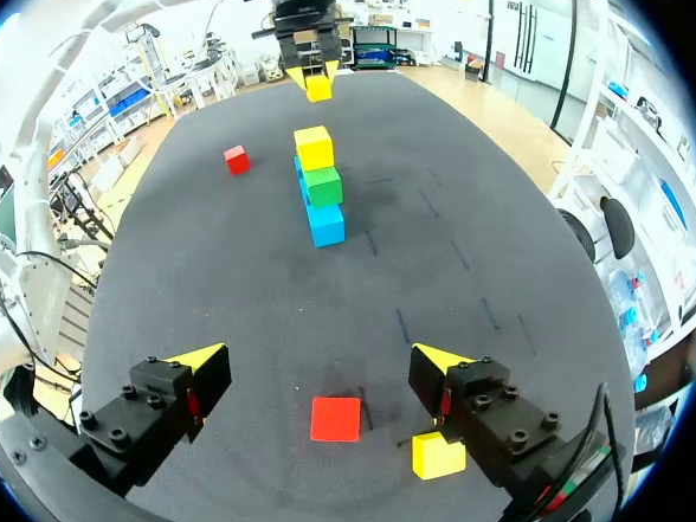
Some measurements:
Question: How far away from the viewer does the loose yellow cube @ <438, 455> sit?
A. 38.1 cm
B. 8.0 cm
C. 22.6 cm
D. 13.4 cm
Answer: D

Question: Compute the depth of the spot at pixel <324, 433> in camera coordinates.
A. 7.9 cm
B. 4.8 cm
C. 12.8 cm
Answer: C

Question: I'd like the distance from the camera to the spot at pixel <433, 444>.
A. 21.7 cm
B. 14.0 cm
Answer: B

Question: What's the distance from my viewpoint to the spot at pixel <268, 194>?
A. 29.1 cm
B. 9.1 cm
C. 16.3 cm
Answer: A

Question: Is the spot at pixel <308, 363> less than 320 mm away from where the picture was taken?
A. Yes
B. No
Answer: A

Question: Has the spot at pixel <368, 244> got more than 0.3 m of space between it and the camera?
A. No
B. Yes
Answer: A

